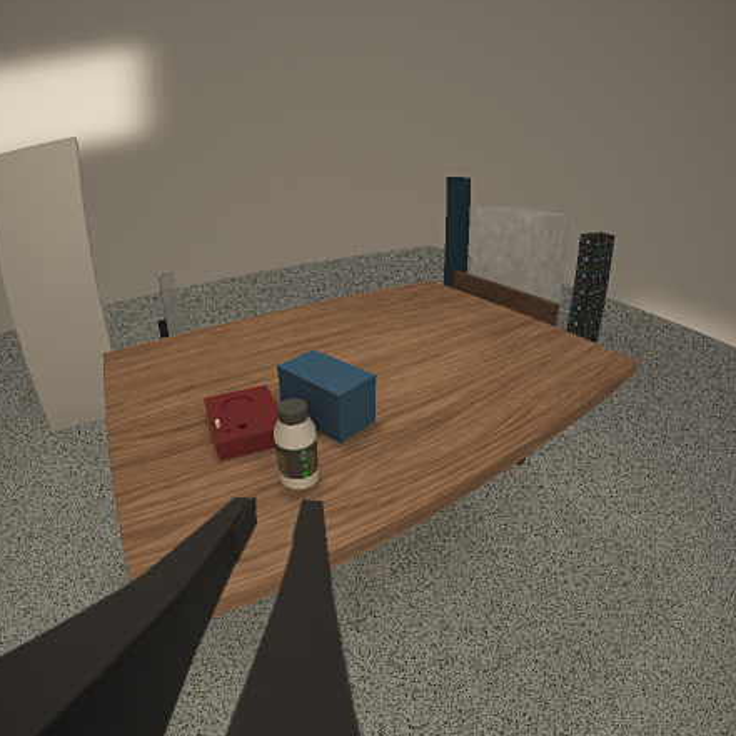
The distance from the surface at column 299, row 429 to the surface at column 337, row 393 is 9cm.
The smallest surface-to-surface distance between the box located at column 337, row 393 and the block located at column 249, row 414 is 1cm.
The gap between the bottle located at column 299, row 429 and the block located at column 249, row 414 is 4cm.
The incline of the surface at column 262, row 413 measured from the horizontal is 1°.
